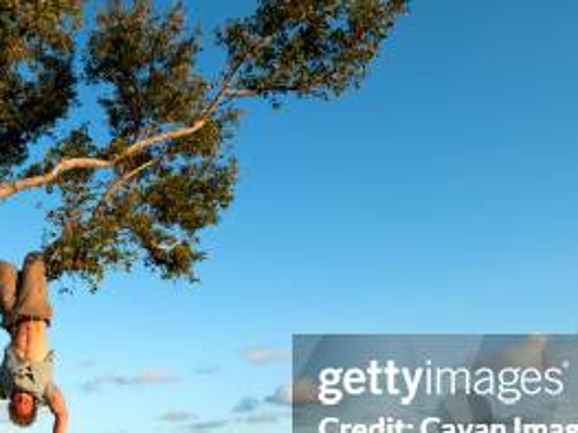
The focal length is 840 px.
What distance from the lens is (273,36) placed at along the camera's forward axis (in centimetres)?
1670

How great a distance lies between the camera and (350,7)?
16.6 m

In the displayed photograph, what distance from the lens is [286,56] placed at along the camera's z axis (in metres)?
16.6

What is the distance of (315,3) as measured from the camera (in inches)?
648

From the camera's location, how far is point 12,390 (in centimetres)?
809

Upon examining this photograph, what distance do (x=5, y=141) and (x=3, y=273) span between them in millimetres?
7090

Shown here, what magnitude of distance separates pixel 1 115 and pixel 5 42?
6.63 ft

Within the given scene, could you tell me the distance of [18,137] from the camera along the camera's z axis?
625 inches

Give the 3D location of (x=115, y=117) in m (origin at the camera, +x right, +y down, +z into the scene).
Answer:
(-3.54, -2.01, 16.74)

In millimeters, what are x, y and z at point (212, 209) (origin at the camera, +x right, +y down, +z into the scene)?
(-1586, -130, 16872)

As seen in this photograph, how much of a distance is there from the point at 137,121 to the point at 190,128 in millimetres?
1362

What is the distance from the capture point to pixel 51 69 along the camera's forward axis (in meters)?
16.2

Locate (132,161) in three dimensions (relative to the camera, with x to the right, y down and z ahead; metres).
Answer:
(-3.12, -1.09, 16.41)

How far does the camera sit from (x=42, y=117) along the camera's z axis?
16009 millimetres

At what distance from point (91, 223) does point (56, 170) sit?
4.50ft

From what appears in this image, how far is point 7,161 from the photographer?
52.4ft

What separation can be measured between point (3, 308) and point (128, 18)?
8.98 m

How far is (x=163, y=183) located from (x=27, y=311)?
7.81m
